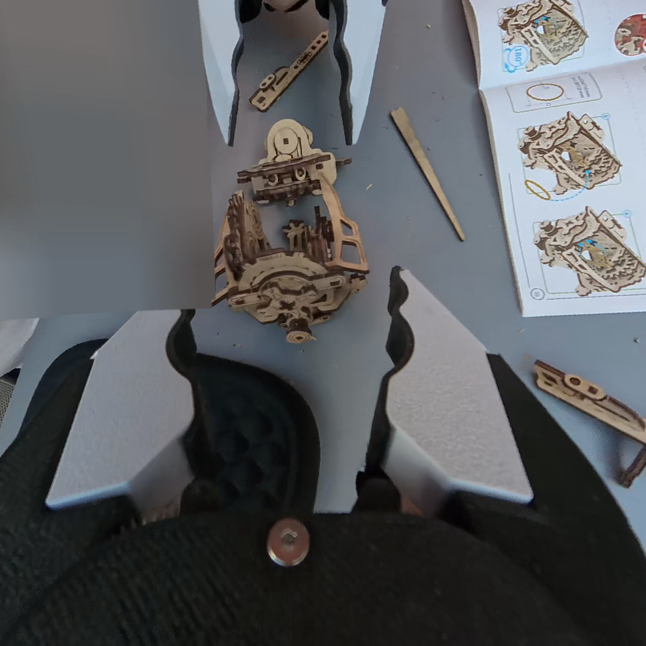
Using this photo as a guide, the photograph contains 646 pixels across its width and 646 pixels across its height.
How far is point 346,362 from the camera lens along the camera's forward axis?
20.0 centimetres

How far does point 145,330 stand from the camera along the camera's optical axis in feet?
0.309

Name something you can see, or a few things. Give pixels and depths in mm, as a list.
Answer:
- strip [286,74]: 250 mm
- stick [425,170]: 216 mm

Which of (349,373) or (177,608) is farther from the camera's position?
(349,373)

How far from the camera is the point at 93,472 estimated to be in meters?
0.062

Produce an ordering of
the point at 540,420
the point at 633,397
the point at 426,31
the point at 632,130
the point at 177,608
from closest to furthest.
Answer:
the point at 177,608
the point at 540,420
the point at 633,397
the point at 632,130
the point at 426,31

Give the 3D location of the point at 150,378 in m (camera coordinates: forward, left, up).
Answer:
(0.080, 0.041, -0.013)

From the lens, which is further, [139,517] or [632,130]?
[632,130]

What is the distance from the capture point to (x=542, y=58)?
0.217 metres

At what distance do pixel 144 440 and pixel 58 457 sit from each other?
0.051 feet

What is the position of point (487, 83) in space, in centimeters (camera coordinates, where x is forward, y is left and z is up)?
(22.4, -10.4, 15.5)

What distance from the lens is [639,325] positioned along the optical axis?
0.599 ft

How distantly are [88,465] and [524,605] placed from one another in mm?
70

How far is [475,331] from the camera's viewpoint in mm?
193

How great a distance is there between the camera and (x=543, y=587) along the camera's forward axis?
0.054 m

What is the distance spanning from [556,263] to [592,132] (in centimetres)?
8.0

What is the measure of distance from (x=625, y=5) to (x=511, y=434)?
0.938 feet

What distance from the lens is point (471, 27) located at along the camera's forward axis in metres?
0.229
